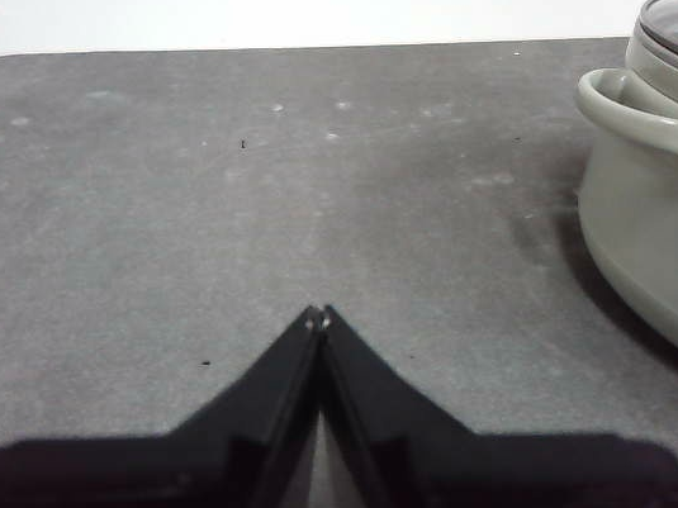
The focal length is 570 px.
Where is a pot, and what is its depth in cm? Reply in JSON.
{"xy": [648, 183], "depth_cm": 25.6}
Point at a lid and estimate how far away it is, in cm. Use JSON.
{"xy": [677, 18], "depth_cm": 31.4}
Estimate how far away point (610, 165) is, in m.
0.288
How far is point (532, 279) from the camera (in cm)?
33.8
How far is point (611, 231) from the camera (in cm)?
28.8
